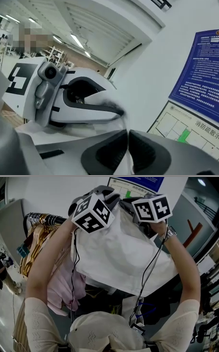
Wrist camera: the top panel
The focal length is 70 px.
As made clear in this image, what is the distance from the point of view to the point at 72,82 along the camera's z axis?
12.1cm

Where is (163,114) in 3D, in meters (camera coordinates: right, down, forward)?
(0.228, 0.115, 0.244)

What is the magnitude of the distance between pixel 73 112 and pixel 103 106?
4.2 cm

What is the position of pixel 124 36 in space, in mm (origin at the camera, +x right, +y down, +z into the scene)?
(285, -1194, 1497)

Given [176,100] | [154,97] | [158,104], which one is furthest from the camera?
[154,97]

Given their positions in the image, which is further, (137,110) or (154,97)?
(137,110)

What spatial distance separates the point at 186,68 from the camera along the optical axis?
0.212 m

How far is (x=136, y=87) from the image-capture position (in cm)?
58.1

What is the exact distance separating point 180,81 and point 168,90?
0.075 meters

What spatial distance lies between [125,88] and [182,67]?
0.621 metres

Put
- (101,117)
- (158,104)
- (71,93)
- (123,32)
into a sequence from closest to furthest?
(101,117) → (71,93) → (158,104) → (123,32)

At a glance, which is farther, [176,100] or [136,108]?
[136,108]

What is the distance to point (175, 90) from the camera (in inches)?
9.09

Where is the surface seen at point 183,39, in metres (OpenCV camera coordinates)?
(0.458, -0.347, 0.278)

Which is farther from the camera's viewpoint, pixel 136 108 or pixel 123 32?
pixel 123 32

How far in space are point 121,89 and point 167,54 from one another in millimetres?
649

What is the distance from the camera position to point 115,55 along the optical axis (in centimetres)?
302.6

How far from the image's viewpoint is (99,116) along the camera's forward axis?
97 millimetres

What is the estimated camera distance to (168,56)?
36.9 cm

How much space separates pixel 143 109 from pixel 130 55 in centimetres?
135.5

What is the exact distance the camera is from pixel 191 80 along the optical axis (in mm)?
175

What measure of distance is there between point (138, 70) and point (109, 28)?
1472 mm

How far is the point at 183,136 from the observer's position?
12.5 cm
